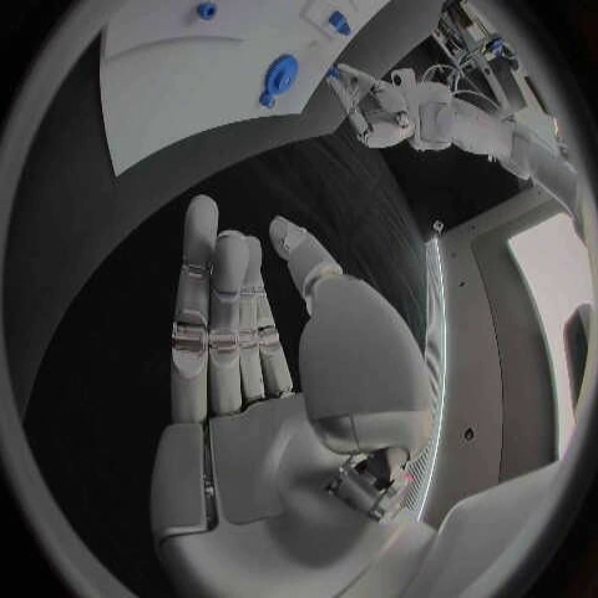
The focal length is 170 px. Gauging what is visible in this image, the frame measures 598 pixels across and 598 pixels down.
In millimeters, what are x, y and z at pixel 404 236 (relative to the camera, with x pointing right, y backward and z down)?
(1497, -1940, -676)

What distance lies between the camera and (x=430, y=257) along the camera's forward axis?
8.278 ft

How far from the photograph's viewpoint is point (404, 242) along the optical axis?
1.886 metres

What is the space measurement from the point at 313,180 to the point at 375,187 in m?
1.113

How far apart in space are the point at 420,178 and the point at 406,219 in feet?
2.996

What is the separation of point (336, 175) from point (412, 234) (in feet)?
6.239

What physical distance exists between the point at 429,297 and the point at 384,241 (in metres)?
1.452

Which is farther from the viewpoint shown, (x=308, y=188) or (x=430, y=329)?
(x=430, y=329)

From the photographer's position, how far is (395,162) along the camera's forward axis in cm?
235.4

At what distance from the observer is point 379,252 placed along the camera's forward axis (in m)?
1.362

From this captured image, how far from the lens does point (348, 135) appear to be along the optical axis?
162.3 centimetres

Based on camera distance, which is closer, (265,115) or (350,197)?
(265,115)

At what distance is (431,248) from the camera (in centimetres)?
259.8

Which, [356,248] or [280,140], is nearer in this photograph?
[280,140]

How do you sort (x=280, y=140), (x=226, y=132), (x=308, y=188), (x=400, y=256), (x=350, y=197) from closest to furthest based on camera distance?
1. (x=226, y=132)
2. (x=280, y=140)
3. (x=308, y=188)
4. (x=350, y=197)
5. (x=400, y=256)

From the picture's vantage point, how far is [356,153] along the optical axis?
1616 mm

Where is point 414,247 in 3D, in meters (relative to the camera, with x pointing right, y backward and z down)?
(1.862, -2.172, -0.632)

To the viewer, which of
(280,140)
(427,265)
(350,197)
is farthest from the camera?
(427,265)

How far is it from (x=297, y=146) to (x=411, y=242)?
2086mm

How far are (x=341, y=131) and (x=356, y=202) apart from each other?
913mm

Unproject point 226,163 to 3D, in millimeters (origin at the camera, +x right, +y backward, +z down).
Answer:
(-138, -284, -219)

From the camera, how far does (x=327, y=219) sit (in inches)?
40.32

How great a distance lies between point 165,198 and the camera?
0.676 ft
